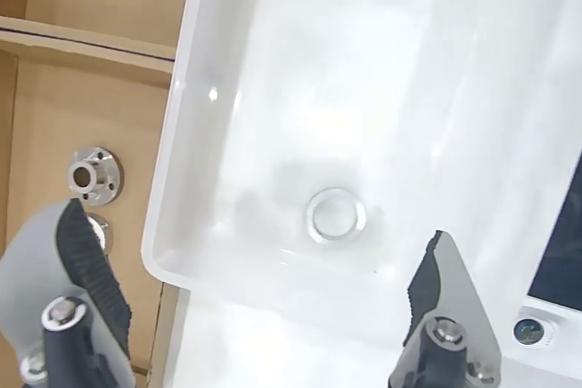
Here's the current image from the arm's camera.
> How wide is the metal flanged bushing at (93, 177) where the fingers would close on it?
approx. 48 millimeters
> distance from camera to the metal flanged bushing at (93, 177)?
approx. 304 millimeters
